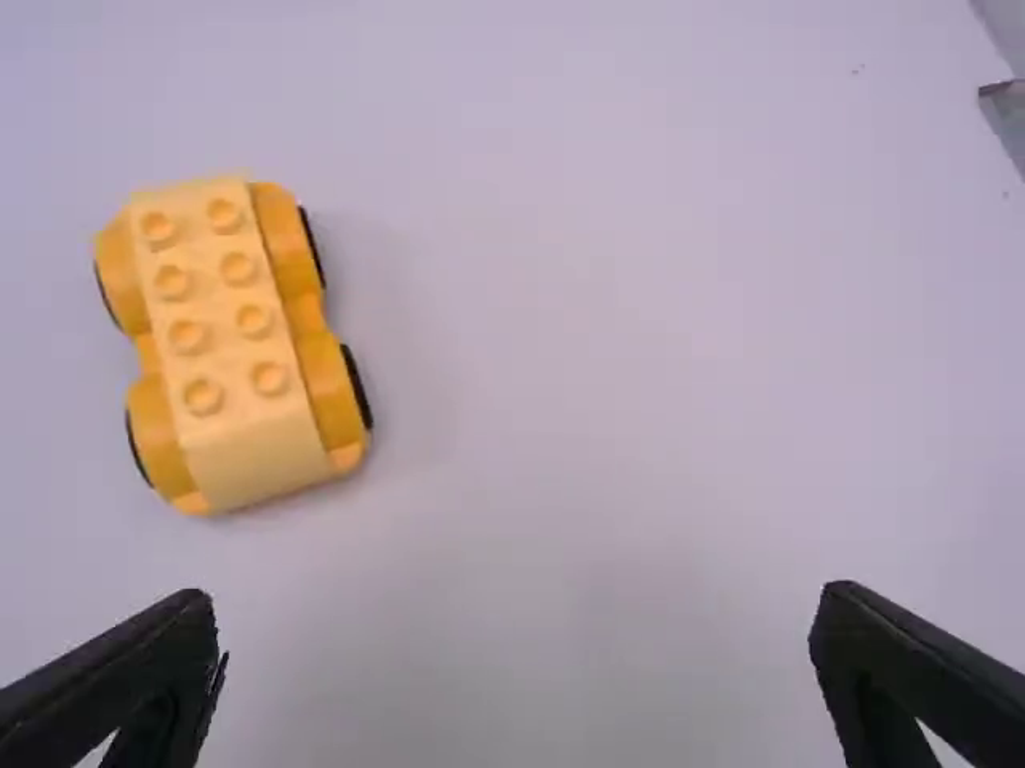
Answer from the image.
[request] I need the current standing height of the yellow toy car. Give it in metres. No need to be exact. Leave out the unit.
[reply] 0.04
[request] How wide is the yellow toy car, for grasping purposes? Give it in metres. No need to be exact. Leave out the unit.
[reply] 0.05
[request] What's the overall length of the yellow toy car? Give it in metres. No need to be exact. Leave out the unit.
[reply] 0.09
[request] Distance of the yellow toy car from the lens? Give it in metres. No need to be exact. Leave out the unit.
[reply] 0.16
